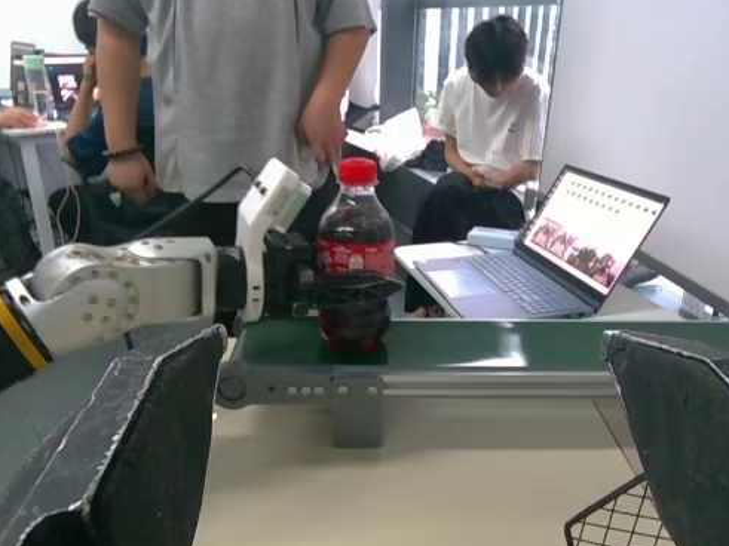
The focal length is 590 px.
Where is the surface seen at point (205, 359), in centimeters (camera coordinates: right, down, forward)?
(-2.4, 1.3, 8.9)

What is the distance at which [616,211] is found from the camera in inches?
40.09

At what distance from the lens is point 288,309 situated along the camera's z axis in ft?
1.547

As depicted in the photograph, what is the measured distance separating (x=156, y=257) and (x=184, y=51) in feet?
2.282

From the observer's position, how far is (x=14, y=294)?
36.1cm

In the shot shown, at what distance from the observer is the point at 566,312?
1.015m

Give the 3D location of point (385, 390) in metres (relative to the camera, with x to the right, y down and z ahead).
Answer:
(0.017, 0.093, 0.459)

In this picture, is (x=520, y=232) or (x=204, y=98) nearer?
(x=204, y=98)

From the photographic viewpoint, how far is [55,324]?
364 millimetres

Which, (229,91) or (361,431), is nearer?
(361,431)

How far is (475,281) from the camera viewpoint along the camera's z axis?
1120mm

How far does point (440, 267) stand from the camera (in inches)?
46.39

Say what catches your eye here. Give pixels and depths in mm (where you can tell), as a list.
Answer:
- cola bottle (354, 258): 450 mm
- standing person (227, 58): 982 mm
- seated person (489, 117)
- laptop (591, 229): 1068 mm

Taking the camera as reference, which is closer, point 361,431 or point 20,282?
point 20,282

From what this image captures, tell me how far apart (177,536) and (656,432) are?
0.071m

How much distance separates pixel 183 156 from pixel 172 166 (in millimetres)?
31

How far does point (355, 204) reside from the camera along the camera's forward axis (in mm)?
454

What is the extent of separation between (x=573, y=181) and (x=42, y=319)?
1.001 metres
